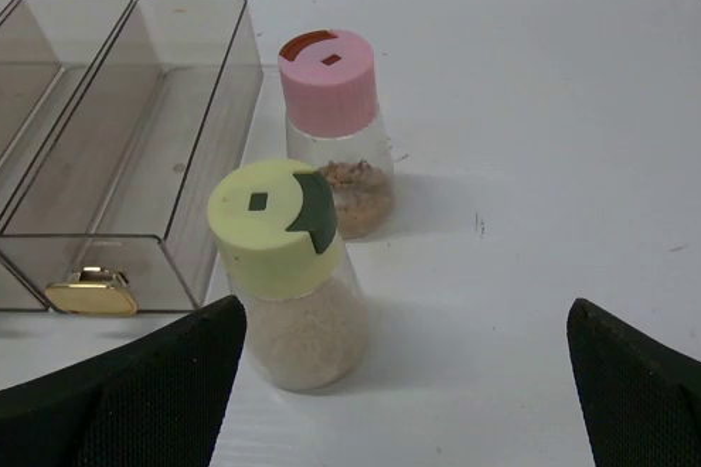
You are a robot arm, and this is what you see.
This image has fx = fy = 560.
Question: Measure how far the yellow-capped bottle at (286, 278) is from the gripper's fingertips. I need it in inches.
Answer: That's about 2.9in.

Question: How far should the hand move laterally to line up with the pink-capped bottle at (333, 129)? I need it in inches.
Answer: 1.6in to the left, roughly.

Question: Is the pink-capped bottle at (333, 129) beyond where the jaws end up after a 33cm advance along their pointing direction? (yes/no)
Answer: no

